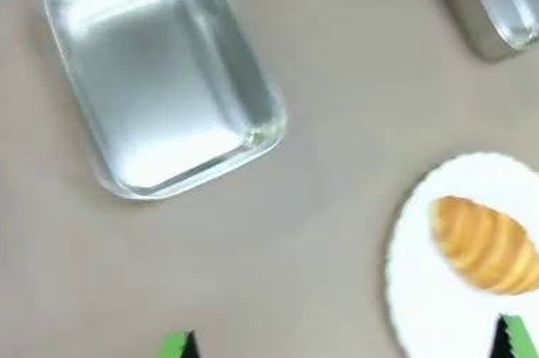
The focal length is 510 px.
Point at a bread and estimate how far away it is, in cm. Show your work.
Position in the image: (488, 247)
Endpoints: (472, 286), (500, 212)
Apparent size = √((500 − 472)² + (286 − 212)²) = 79 px
Real size ≈ 6.9 cm
Distance = focal length × real size / apparent size = 510 × 6.9 / 79 = 44.5 cm
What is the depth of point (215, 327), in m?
0.370
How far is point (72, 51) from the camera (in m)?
0.349
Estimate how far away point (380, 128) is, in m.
0.440
